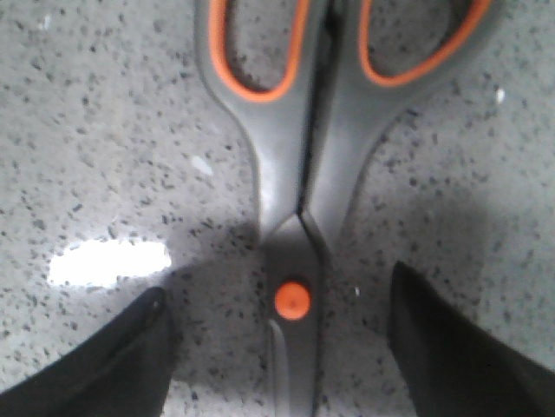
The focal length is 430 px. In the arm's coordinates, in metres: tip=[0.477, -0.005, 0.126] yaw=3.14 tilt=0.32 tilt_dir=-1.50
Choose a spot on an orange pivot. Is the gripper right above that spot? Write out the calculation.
Orange pivot: pixel (291, 301)
Spot straight below the gripper: (285, 312)
Gap right in the picture ≈ 0.001 m
Gap up in the picture ≈ 0.003 m
Picture right, in the arm's axes = (cos(yaw), sin(yaw)) = (cos(3.14), sin(3.14)) = (-1.000, 0.002)
Picture up, in the arm's axes = (-sin(yaw), cos(yaw)) = (-0.002, -1.000)
Move = gap right * picture right + gap up * picture up = 0.001 * (-1.000, 0.002) + 0.003 * (-0.002, -1.000) = (-0.001, -0.003) m
Target = tip + move = (0.477, -0.005) + (-0.001, -0.003) = (0.476, -0.008) m
Distance to move = sqrt((-0.001)^2 + (-0.003)^2) = 0.003 m
Lined up (within 0.02 m)? 0.003 < 0.02, so yes
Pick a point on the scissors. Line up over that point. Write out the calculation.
Scissors: pixel (309, 167)
Spot straight below the gripper: (285, 312)
Gap right in the picture ≈ 0.007 m
Gap up in the picture ≈ 0.041 m
Picture right, in the arm's axes = (cos(yaw), sin(yaw)) = (cos(3.14), sin(3.14)) = (-1.000, 0.002)
Picture up, in the arm's axes = (-sin(yaw), cos(yaw)) = (-0.002, -1.000)
Move = gap right * picture right + gap up * picture up = 0.007 * (-1.000, 0.002) + 0.041 * (-0.002, -1.000) = (-0.007, -0.041) m
Target = tip + move = (0.477, -0.005) + (-0.007, -0.041) = (0.470, -0.046) m
Distance to move = sqrt((-0.007)^2 + (-0.041)^2) = 0.042 m
Lined up before the move (within 0.02 m)? 0.042 >= 0.02, so no
